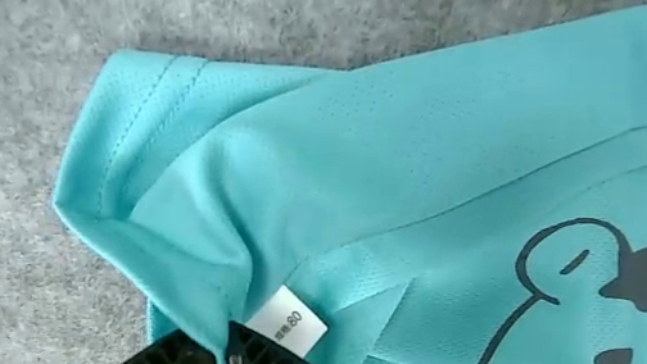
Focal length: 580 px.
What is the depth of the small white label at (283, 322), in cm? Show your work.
Physical size ≈ 1.8 cm
Edge pixels: (264, 304), (311, 348)
Size in pixels = √((311 - 264)² + (348 - 304)²) = 64 px
Depth = focal length × physical size / size in pixels = 580 × 1.8 / 64 = 16.3 cm
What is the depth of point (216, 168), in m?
0.142
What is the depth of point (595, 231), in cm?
15.4
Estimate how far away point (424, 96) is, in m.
0.139
